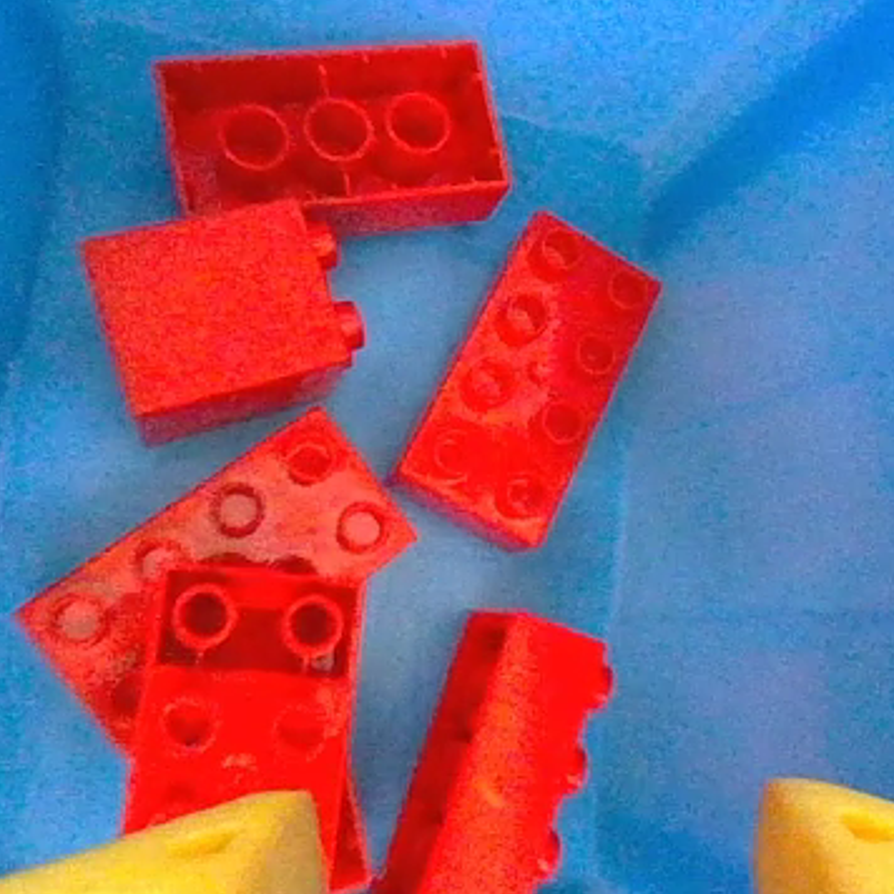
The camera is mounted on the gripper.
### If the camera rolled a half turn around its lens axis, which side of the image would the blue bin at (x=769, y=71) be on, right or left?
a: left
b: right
a: left

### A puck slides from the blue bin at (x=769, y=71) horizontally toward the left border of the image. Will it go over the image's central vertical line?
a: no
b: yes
b: yes

